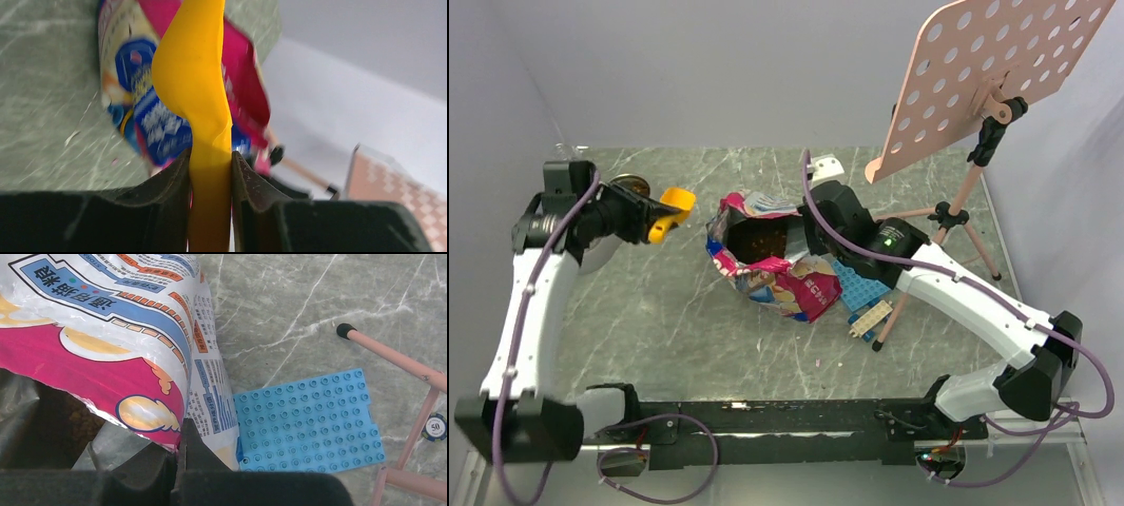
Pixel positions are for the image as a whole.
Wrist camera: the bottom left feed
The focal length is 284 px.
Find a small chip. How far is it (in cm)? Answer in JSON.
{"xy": [435, 427], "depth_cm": 39.2}
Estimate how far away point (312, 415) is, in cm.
37.8
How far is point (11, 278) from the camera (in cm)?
14.3
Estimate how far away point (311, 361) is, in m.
0.404
